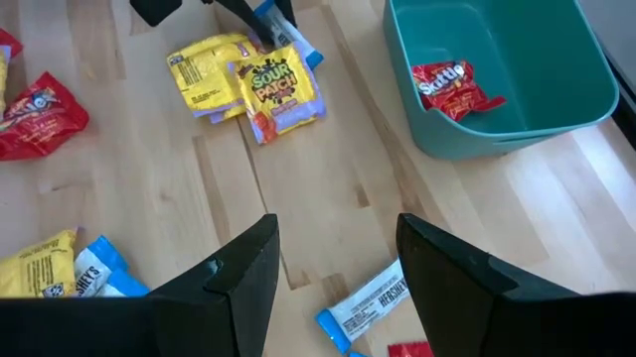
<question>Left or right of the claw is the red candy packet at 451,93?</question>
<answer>right</answer>
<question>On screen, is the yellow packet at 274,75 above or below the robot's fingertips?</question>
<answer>above</answer>
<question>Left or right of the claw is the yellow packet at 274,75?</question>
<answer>left</answer>
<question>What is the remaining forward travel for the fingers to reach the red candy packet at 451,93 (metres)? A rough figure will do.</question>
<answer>approx. 0.22 metres</answer>
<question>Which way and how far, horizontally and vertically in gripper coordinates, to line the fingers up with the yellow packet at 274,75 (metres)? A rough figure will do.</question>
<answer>0.05 metres left; 0.04 metres up</answer>
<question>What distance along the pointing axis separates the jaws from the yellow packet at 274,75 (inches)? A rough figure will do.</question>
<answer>approx. 8 inches</answer>
